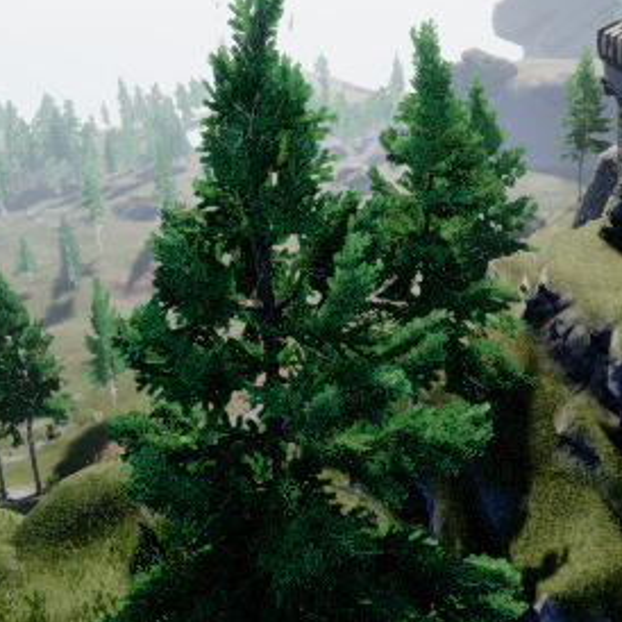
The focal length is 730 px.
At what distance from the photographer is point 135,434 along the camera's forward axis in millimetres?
10533

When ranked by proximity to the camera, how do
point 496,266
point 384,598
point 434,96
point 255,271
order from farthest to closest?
point 496,266 > point 434,96 > point 255,271 > point 384,598

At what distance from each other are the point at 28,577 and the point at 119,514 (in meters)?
2.57

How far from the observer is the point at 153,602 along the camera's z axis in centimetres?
879

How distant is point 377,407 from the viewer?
7.85 metres

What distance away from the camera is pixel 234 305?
28.3 feet

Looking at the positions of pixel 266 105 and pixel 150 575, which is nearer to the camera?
pixel 266 105

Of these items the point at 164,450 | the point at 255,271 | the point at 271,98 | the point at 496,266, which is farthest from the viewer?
the point at 496,266

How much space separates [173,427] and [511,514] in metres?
8.54

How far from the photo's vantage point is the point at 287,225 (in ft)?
26.0

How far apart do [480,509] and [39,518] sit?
11.6m

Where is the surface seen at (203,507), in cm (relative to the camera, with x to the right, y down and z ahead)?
(-122, 208, 841)

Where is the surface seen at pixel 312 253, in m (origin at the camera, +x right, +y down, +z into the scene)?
(-0.01, -0.79, 9.17)

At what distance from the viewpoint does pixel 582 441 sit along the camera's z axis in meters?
16.2

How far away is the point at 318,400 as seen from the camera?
7327 millimetres

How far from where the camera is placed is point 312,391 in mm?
8217

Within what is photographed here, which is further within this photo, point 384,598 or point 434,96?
point 434,96

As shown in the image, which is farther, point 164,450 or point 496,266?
point 496,266

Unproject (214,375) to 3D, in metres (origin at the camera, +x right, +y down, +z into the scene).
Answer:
(-1.15, 0.68, 8.61)

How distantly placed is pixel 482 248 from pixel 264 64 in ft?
91.6

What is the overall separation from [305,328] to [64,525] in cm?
1387

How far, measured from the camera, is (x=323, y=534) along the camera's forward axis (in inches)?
318

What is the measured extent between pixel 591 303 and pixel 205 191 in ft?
39.1
